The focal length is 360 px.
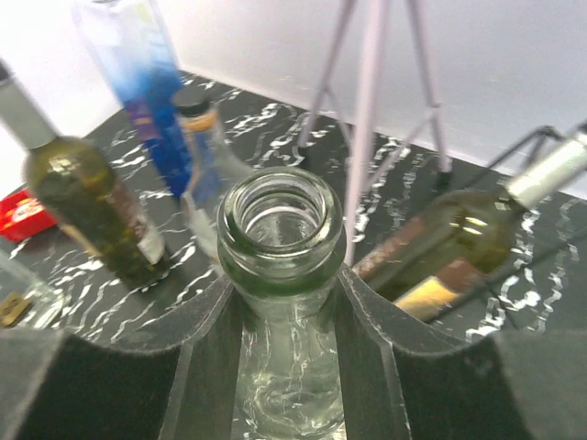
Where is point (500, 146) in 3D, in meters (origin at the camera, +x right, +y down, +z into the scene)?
(0.296, -0.111, 0.511)

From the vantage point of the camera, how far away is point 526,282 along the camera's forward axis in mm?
424

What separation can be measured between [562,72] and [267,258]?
47.7 centimetres

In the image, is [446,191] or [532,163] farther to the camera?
[446,191]

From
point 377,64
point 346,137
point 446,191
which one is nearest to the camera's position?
point 377,64

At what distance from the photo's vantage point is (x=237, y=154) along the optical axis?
597mm

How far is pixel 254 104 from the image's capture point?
67.3 centimetres

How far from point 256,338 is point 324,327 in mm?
28

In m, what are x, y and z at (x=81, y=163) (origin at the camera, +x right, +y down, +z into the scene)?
(-0.189, -0.053, 0.316)

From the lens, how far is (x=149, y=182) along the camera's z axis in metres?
0.57

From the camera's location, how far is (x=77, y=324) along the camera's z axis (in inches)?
17.31

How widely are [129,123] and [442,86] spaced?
544 mm

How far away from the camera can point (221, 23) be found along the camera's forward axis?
2.069 ft

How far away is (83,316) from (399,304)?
38.3 centimetres

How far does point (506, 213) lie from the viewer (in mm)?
264

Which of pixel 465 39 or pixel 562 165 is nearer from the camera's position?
pixel 562 165

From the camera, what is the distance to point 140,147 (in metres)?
0.63

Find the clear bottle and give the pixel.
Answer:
[280,221]
